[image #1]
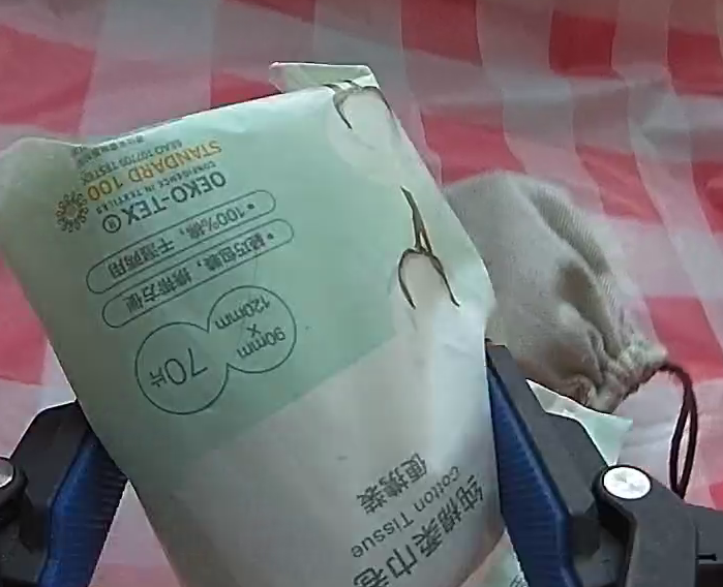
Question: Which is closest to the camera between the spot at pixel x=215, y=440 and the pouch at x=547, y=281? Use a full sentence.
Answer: Out of the spot at pixel x=215, y=440 and the pouch at x=547, y=281, closest to the camera is the spot at pixel x=215, y=440.

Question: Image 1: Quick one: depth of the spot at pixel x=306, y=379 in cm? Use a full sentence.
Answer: The distance between the lens and the spot at pixel x=306, y=379 is 9.2 cm.

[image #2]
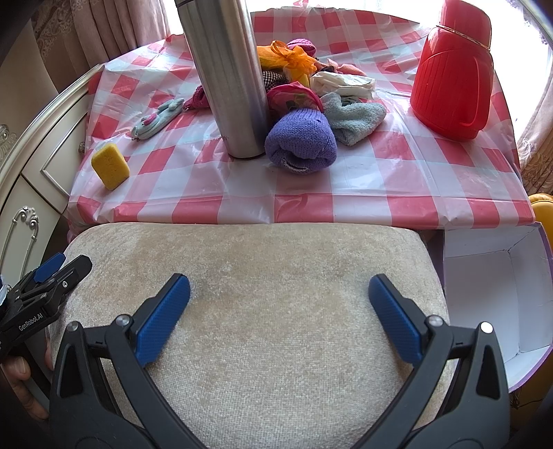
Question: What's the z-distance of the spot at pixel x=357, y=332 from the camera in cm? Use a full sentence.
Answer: The spot at pixel x=357, y=332 appears at a camera distance of 9.4 cm.

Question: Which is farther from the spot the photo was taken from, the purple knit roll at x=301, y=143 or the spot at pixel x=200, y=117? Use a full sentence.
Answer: As for the purple knit roll at x=301, y=143 and the spot at pixel x=200, y=117, the farther away is the spot at pixel x=200, y=117.

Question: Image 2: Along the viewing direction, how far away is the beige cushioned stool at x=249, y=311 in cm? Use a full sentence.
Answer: From the lens, the beige cushioned stool at x=249, y=311 is about 11.3 cm away.

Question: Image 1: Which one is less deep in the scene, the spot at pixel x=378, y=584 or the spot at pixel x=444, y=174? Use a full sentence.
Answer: Between the spot at pixel x=378, y=584 and the spot at pixel x=444, y=174, the one more in the foreground is the spot at pixel x=378, y=584.

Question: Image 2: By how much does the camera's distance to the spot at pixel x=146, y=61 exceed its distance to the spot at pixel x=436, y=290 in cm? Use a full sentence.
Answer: From the camera, the spot at pixel x=146, y=61 is more distant than the spot at pixel x=436, y=290 by 24.9 cm.

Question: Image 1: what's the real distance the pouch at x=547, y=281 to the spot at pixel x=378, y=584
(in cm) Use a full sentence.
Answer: The distance from the pouch at x=547, y=281 to the spot at pixel x=378, y=584 is 16.2 cm.

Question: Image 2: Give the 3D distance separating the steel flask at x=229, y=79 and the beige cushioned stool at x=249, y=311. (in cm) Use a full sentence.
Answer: The beige cushioned stool at x=249, y=311 lies at a distance from the steel flask at x=229, y=79 of about 18.6 cm.

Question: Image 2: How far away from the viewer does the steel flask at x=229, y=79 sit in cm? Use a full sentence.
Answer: The steel flask at x=229, y=79 has a depth from the camera of 16.1 cm.

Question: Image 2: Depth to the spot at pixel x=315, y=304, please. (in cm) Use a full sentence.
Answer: The camera sees the spot at pixel x=315, y=304 at a depth of 11.4 cm.

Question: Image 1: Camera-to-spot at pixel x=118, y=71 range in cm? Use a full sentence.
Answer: Seen from the camera, the spot at pixel x=118, y=71 lies at a depth of 26.0 cm.

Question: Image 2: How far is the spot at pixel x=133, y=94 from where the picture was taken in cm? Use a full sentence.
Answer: The range from the camera to the spot at pixel x=133, y=94 is 34.4 cm.

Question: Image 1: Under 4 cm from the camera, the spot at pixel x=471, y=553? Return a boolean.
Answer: False

